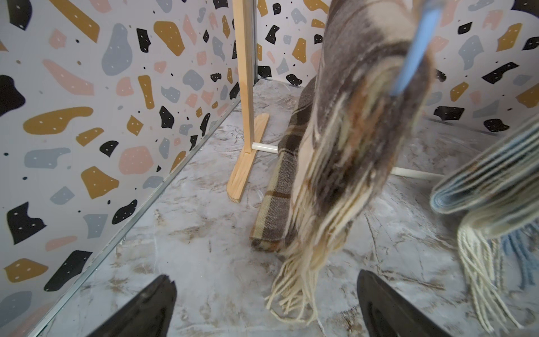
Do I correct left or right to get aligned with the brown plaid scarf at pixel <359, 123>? From what I can see, right.
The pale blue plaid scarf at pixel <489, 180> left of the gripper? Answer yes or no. No.
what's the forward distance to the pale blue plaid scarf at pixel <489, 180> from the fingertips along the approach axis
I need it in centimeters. Around 13 cm forward.
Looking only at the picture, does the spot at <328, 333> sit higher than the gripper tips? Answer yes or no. No.
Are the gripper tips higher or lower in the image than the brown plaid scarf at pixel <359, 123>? The gripper tips are lower in the image.
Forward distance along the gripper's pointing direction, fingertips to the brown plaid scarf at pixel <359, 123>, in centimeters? 2 cm forward.
